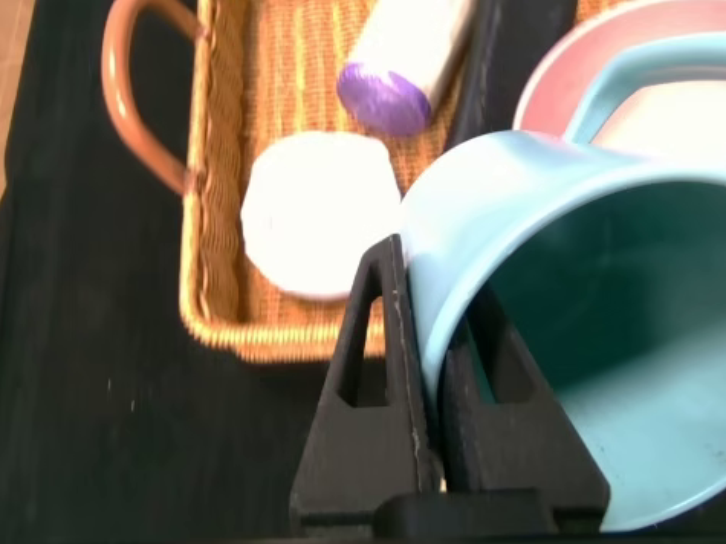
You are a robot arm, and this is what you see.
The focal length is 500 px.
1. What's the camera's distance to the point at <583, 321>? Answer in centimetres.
approximately 15.1 cm
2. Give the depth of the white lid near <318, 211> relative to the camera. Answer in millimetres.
approximately 307 mm
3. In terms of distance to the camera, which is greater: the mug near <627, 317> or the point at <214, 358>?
the point at <214, 358>
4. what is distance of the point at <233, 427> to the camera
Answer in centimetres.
approximately 30.8 cm
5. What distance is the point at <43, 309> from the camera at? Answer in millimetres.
approximately 346 mm
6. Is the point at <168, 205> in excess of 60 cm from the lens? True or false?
false
